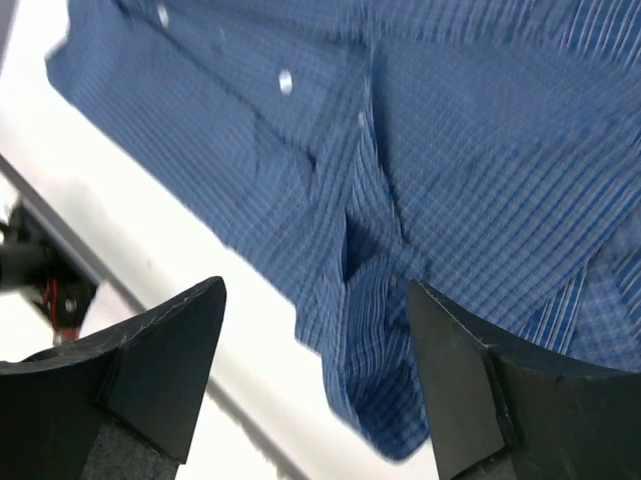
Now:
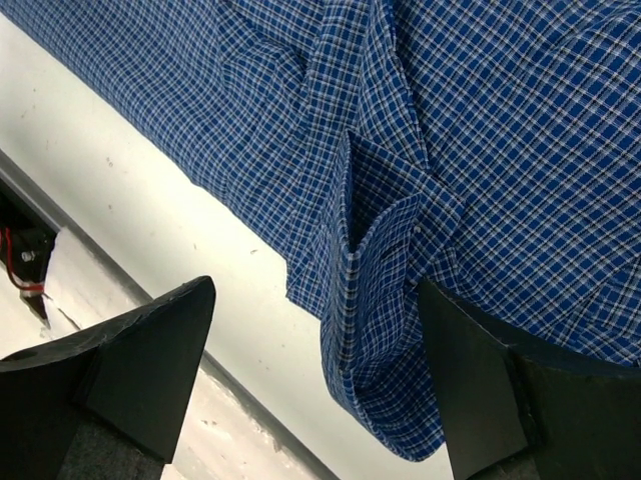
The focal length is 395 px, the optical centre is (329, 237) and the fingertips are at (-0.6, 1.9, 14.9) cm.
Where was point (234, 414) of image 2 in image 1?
[243, 445]
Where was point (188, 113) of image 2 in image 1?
[226, 195]
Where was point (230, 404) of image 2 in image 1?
[240, 435]
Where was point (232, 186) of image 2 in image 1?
[256, 249]
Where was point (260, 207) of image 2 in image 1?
[277, 265]
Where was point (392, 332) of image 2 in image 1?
[375, 360]
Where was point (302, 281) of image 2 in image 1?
[308, 323]
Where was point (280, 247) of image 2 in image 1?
[292, 297]
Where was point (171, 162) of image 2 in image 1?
[209, 230]
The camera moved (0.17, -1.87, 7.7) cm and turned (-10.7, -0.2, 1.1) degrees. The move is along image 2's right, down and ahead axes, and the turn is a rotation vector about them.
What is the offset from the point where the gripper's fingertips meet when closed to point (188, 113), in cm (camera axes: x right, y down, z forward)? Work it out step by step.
In image 1: (226, 195)
Lens distortion: small
With the camera's turn undone = (226, 195) rotated by (10.7, 0.2, -1.1) degrees = (222, 120)
Disparity in x = 222 - 188 = 34 px
Pixels from centre = 222 - 329 = -107 px
Depth = (focal length * move right - pixels from centre * move ahead) / disparity = (395 * 0.17 - (-107) * 7.7) / 34 = (67.15 - (-823.9)) / 34 = 891.05 / 34 = 26.2 cm
Right of the camera = (x - centre x) * depth / focal length = (188 - 329) * 26.2 / 395 = -9.4 cm
Down from the camera = (y - centre y) * depth / focal length = (113 - 237) * 26.2 / 395 = -8.2 cm
From the fingertips = (right, down, depth) - fingertips = (-9.4, -8.2, 26.2) - (-0.6, 1.9, 14.9) = (-8.8, -10.1, 11.3) cm
Between the fingers? no
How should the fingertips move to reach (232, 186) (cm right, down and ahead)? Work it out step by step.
In image 1: (256, 249)
Lens distortion: small
With the camera's turn undone = (256, 249) rotated by (10.7, 0.2, -1.1) degrees = (256, 176)
Disparity in x = 256 - 232 = 24 px
Pixels from centre = 256 - 329 = -73 px
Depth = (focal length * move right - pixels from centre * move ahead) / disparity = (395 * 0.17 - (-73) * 7.7) / 24 = (67.15 - (-562.1)) / 24 = 629.25 / 24 = 26.2 cm
Right of the camera = (x - centre x) * depth / focal length = (232 - 329) * 26.2 / 395 = -6.4 cm
Down from the camera = (y - centre y) * depth / focal length = (186 - 237) * 26.2 / 395 = -3.4 cm
From the fingertips = (right, down, depth) - fingertips = (-6.4, -3.4, 26.2) - (-0.6, 1.9, 14.9) = (-5.8, -5.3, 11.3) cm
Between the fingers? no
